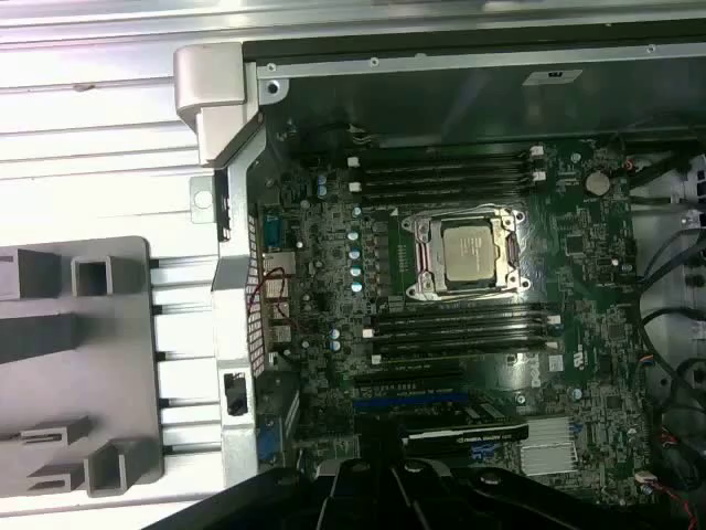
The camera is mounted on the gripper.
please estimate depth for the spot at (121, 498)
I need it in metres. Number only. 0.365
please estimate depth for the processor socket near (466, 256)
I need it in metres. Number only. 0.352
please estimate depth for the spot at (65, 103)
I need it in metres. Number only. 0.377
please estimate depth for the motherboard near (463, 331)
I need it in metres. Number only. 0.356
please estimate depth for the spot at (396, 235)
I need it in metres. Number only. 0.359
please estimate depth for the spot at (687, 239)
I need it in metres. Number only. 0.365
